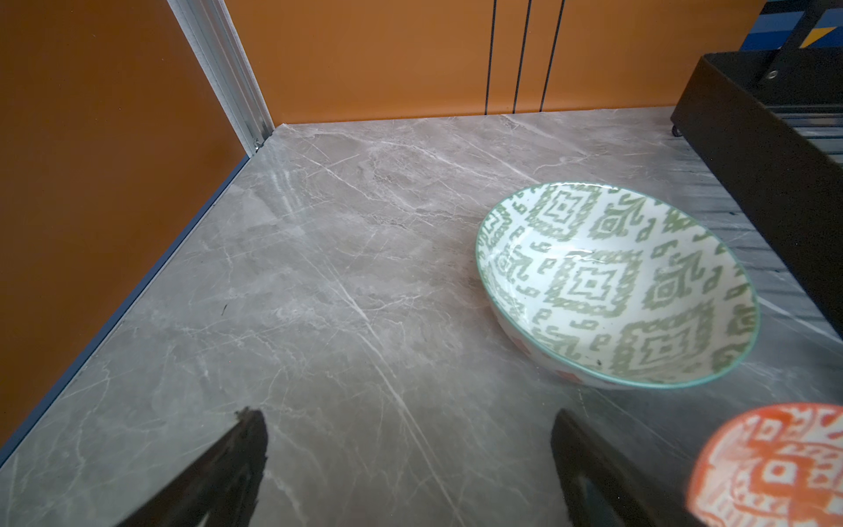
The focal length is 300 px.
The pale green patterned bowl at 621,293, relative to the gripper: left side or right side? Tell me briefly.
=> Pretty sure it's right.
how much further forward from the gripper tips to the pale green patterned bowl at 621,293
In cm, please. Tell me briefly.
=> 8.8 cm ahead.
